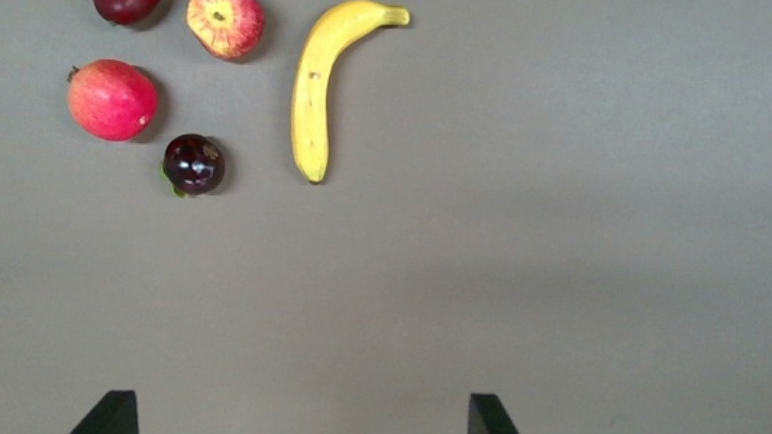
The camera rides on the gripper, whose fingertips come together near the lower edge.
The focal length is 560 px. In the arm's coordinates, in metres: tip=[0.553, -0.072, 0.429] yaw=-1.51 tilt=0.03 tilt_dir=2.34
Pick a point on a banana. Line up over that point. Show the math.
Banana: pixel (348, 22)
Going straight down, the gripper lands at: (338, 224)
Offset right in the image ~ 0.016 m
Offset up in the image ~ 0.199 m
Image right, in the arm's axes = (cos(yaw), sin(yaw)) = (cos(-1.51), sin(-1.51)) = (0.061, -0.998)
Image up, in the arm's axes = (-sin(yaw), cos(yaw)) = (0.998, 0.061)
Move = offset right * image right + offset up * image up = 0.016 * (0.061, -0.998) + 0.199 * (0.998, 0.061) = (0.200, -0.004) m
Target = tip + move = (0.553, -0.072) + (0.200, -0.004) = (0.753, -0.076) m
Distance to move = sqrt(0.200**2 + (-0.004)**2) = 0.200 m
Lined up to begin with (within 0.02 m)? 0.200 >= 0.02, so no
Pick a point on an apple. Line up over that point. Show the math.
Apple: pixel (225, 16)
Going straight down, the gripper lands at: (338, 224)
Offset right in the image ~ -0.096 m
Offset up in the image ~ 0.202 m
Image right, in the arm's axes = (cos(yaw), sin(yaw)) = (cos(-1.51), sin(-1.51)) = (0.061, -0.998)
Image up, in the arm's axes = (-sin(yaw), cos(yaw)) = (0.998, 0.061)
Move = offset right * image right + offset up * image up = -0.096 * (0.061, -0.998) + 0.202 * (0.998, 0.061) = (0.196, 0.108) m
Target = tip + move = (0.553, -0.072) + (0.196, 0.108) = (0.749, 0.036) m
Distance to move = sqrt(0.196**2 + 0.108**2) = 0.224 m
Lined up to begin with (within 0.02 m)? 0.224 >= 0.02, so no
